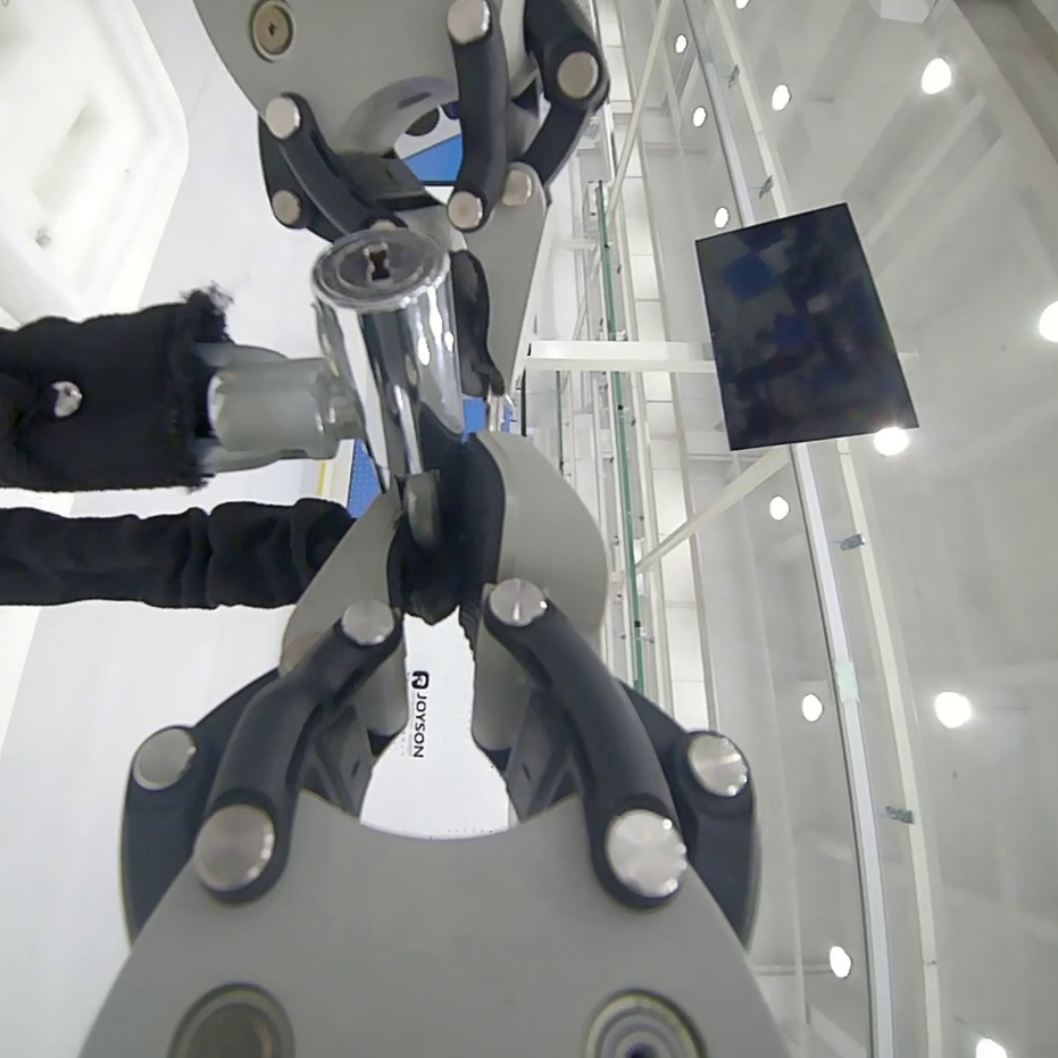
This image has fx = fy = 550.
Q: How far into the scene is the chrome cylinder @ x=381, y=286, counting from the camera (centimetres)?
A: 8.0 centimetres.
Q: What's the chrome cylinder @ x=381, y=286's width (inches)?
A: 0.8 inches.
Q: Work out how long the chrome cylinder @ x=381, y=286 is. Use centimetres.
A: 4.2 centimetres.
